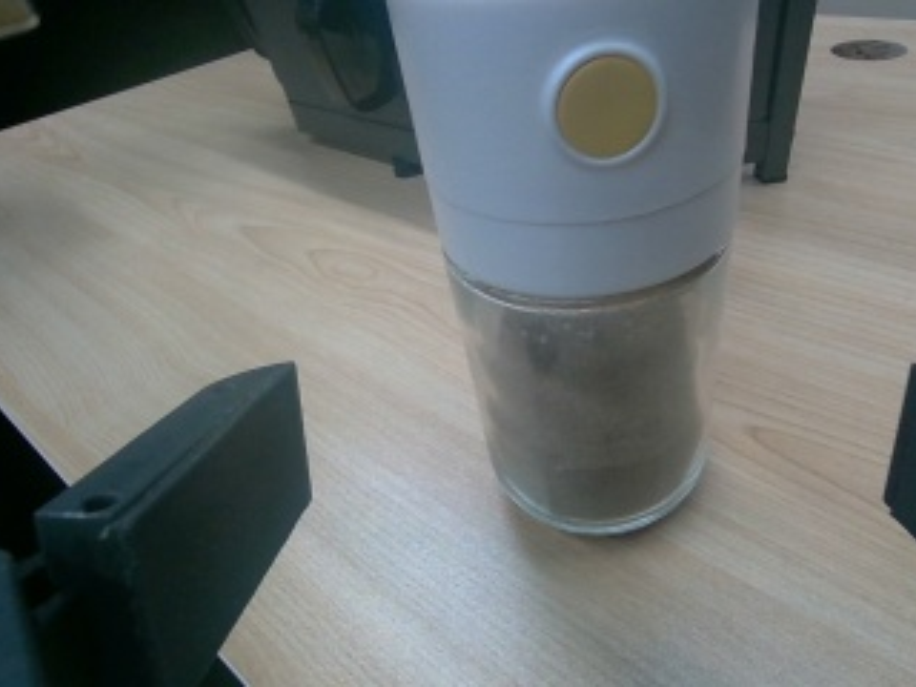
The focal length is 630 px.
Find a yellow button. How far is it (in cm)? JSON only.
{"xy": [611, 93], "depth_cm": 8.6}
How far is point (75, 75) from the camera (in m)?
0.608
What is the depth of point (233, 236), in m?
0.312
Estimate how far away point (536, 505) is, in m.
0.156
